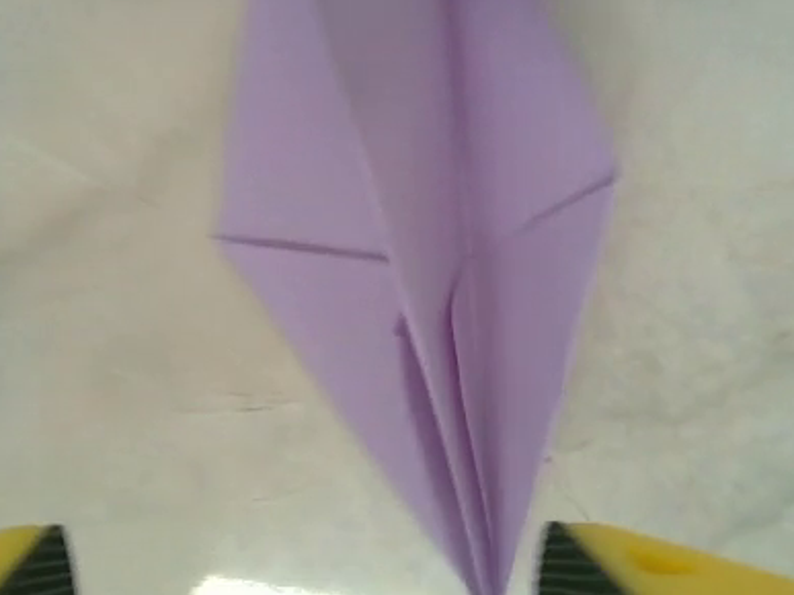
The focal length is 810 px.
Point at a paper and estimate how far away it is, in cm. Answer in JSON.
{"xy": [417, 185], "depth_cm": 21.0}
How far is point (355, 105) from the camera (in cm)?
21.2
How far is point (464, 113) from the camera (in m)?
0.206
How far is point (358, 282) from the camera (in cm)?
22.0
